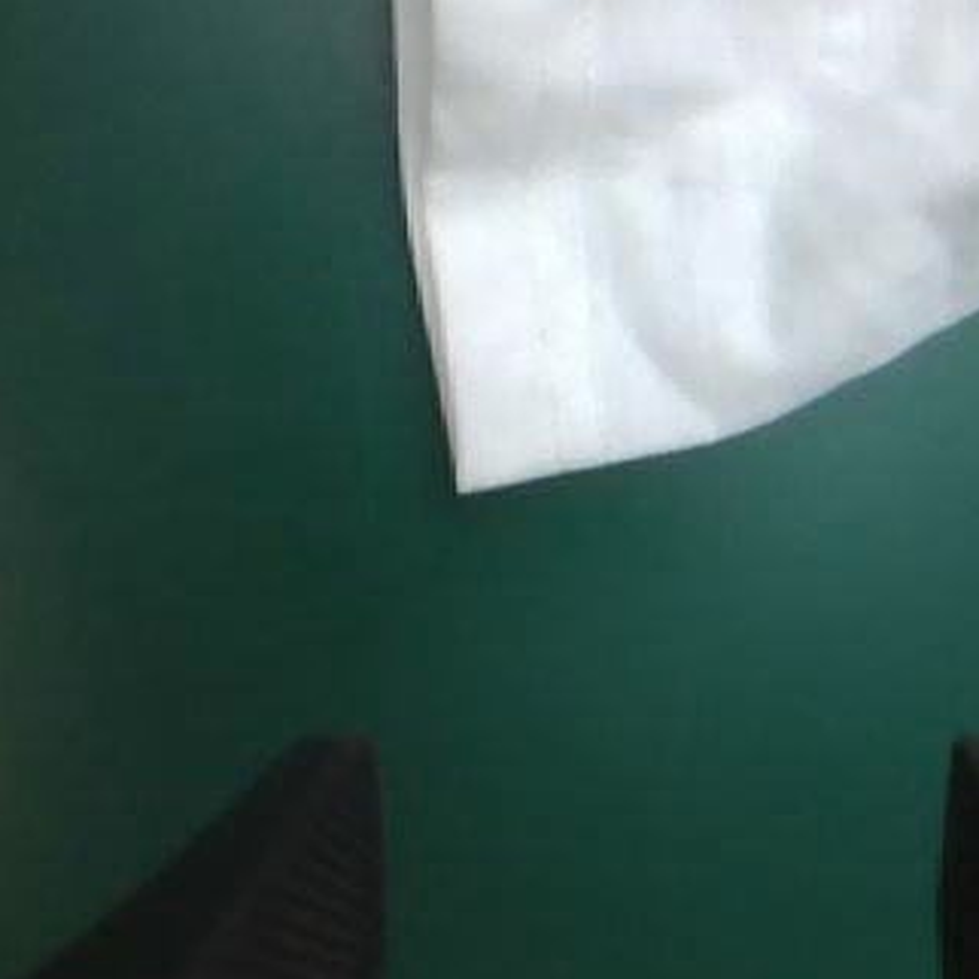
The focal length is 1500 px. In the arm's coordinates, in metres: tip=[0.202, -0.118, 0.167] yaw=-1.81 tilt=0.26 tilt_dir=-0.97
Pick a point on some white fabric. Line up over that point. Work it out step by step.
White fabric: pixel (776, 74)
Where the gripper would land: (554, 568)
Error right in the picture ≈ 0.031 m
Error up in the picture ≈ 0.066 m
Picture right, in the arm's axes = (cos(yaw), sin(yaw)) = (cos(-1.81), sin(-1.81)) = (-0.237, -0.972)
Picture up, in the arm's axes = (-sin(yaw), cos(yaw)) = (0.972, -0.237)
Move = error right × picture right + error up × picture up = 0.031 × (-0.237, -0.972) + 0.066 × (0.972, -0.237) = (0.057, -0.046) m
New position = tip + move = (0.202, -0.118) + (0.057, -0.046) = (0.259, -0.164) m
Distance to move = √(0.057² + (-0.046)²) = 0.073 m
Lined up to begin with (within 0.02 m)? 0.073 ≥ 0.02, so no
